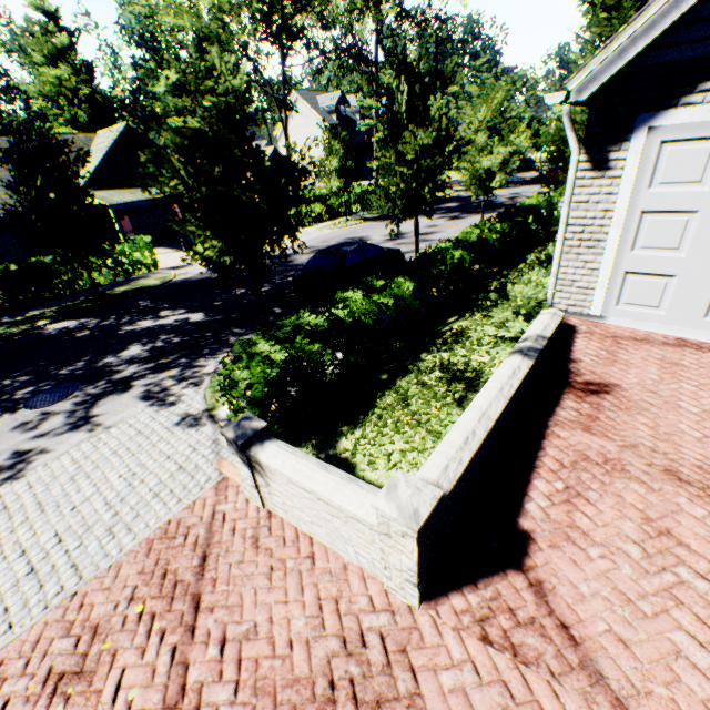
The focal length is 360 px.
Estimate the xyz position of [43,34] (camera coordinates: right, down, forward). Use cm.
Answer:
(-4062, -4178, 4634)

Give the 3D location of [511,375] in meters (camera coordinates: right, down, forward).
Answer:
(2.08, 0.27, 4.70)

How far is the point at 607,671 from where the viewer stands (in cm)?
264

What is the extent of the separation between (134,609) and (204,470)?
2181mm

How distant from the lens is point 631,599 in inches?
116

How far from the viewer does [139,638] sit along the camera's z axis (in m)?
3.75

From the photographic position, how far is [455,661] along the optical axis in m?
2.97

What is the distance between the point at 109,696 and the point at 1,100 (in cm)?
8424

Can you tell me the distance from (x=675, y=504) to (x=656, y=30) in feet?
17.4

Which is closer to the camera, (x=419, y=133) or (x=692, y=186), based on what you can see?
(x=692, y=186)

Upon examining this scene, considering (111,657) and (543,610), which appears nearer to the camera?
(543,610)

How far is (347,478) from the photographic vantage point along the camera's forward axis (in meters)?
3.73

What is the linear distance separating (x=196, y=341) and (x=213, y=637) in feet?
27.9

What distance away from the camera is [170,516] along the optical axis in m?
5.30

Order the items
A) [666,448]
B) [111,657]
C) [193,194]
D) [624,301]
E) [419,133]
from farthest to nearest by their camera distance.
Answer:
[419,133], [193,194], [624,301], [666,448], [111,657]

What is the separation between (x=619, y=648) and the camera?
2725mm

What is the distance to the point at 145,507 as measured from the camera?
548 cm

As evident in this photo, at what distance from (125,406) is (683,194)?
35.4ft

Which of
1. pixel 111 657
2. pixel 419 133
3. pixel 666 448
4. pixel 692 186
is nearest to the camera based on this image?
pixel 111 657

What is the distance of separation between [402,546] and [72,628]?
4003mm

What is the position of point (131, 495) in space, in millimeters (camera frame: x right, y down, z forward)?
(-3584, 2250, 5691)

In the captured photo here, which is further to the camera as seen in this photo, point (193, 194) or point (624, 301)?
point (193, 194)

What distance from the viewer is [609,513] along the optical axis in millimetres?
3582
